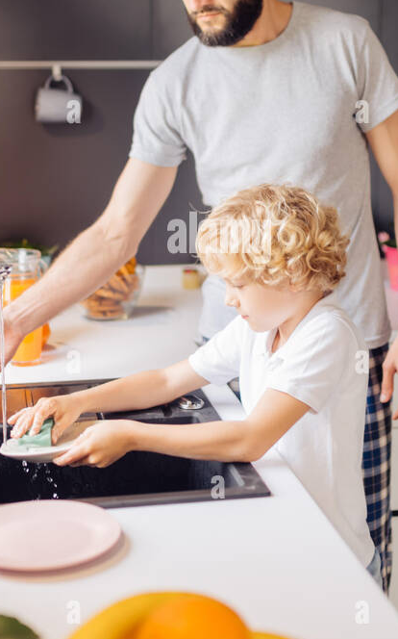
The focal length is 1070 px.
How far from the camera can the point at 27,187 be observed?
2.81 metres

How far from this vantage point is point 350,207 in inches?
75.2

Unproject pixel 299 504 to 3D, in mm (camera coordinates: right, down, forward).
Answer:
(120, 221, 1283)

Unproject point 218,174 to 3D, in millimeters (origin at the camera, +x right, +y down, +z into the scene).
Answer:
(37, -272, 1999)

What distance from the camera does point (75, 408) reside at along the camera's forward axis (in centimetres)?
158

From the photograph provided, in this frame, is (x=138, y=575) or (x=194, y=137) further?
(x=194, y=137)

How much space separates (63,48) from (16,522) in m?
1.81

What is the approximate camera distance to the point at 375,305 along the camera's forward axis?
1945mm

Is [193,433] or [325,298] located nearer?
[193,433]

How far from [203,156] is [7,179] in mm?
935

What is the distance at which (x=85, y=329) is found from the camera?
2351 millimetres

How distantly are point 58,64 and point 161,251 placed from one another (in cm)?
56

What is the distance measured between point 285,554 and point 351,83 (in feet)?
3.37

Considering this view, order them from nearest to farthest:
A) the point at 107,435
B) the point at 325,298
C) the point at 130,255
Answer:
the point at 107,435
the point at 325,298
the point at 130,255

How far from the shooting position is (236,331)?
5.44 ft

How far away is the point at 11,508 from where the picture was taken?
124 centimetres

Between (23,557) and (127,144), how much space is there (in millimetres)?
1859

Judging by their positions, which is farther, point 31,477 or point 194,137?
point 194,137

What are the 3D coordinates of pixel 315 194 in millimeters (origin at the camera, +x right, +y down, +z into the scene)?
(210, -224, 1908)

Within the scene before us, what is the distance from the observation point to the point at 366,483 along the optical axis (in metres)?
1.94

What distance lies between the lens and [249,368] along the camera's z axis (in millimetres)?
1625

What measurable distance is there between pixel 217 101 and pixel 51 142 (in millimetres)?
932

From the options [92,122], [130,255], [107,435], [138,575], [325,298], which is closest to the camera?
[138,575]
